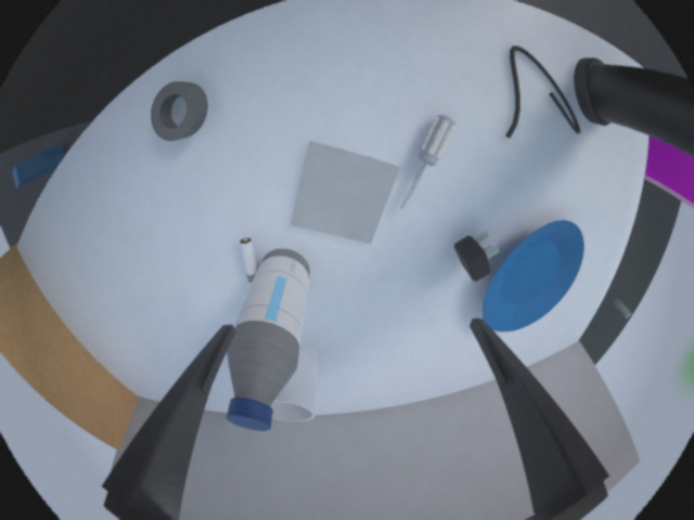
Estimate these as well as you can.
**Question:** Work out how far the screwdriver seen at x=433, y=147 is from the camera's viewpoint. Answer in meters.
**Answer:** I'd estimate 0.176 meters.

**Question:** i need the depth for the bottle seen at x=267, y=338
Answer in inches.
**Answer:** Maybe 5.9 inches.

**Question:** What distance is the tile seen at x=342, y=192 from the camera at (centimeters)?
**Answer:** That's 21.2 centimeters.

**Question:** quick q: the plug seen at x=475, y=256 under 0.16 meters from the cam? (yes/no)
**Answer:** no

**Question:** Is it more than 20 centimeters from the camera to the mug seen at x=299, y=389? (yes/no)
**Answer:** yes

